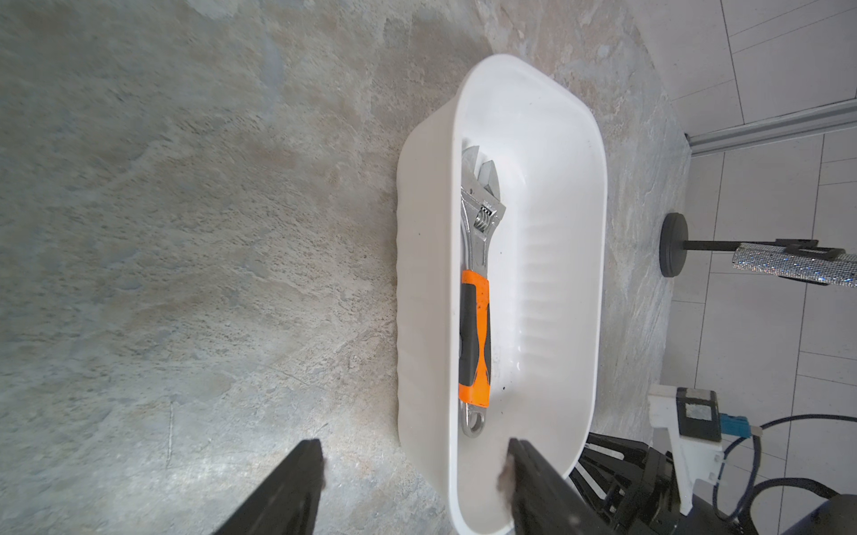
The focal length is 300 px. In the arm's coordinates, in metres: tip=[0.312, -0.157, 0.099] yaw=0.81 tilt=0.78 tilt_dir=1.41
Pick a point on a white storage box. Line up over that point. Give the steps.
White storage box: at (531, 127)
Where the gripper would land: (318, 369)
Gap right in the picture ≈ 0.145 m
Gap up in the picture ≈ 0.145 m
Picture right, in the arm's axes = (cos(yaw), sin(yaw)) = (cos(0.81), sin(0.81)) = (0.689, 0.724)
Picture up, in the arm's axes = (-sin(yaw), cos(yaw)) = (-0.724, 0.689)
Move = gap right × picture right + gap up × picture up = 0.145 × (0.689, 0.724) + 0.145 × (-0.724, 0.689) = (-0.005, 0.205) m
Target = tip + move = (0.312, -0.157) + (-0.005, 0.205) = (0.307, 0.048) m
Length of the move = √((-0.005)² + 0.205²) = 0.205 m
Lined up before the move (within 0.02 m)? 0.205 ≥ 0.02, so no
